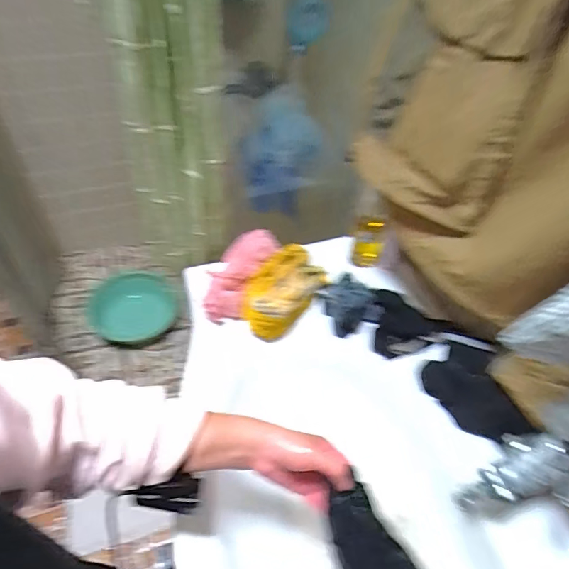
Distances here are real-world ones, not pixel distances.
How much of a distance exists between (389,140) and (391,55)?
10.9 centimetres

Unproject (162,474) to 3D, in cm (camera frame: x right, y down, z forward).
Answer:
(-11.9, 18.5, 40.3)

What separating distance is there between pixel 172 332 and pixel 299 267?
3.922 ft

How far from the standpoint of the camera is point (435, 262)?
0.60 m

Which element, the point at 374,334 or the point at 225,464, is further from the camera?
the point at 374,334

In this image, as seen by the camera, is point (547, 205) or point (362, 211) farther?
point (362, 211)

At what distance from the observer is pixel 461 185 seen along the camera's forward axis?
52.9cm

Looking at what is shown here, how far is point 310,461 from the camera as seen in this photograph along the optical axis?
0.45 meters

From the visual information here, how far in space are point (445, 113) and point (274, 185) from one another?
0.52 metres

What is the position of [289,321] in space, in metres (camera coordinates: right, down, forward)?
(0.008, 0.060, 0.676)

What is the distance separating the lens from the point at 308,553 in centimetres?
60.6

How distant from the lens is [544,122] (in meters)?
0.44

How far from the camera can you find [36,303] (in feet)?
6.06

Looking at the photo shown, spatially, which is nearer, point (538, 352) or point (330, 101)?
point (538, 352)

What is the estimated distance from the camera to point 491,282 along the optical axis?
1.753 feet

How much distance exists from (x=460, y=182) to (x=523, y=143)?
0.263ft

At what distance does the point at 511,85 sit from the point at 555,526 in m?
0.55

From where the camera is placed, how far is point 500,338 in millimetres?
413

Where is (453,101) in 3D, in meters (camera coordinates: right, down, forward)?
(0.203, -0.220, 0.514)

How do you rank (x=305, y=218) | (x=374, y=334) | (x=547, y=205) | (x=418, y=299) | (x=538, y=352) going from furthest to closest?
(x=305, y=218) → (x=418, y=299) → (x=374, y=334) → (x=547, y=205) → (x=538, y=352)

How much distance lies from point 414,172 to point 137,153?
41.6 cm

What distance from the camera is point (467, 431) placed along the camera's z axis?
24.58 inches

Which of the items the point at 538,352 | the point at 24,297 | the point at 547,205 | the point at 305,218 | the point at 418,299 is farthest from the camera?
the point at 24,297
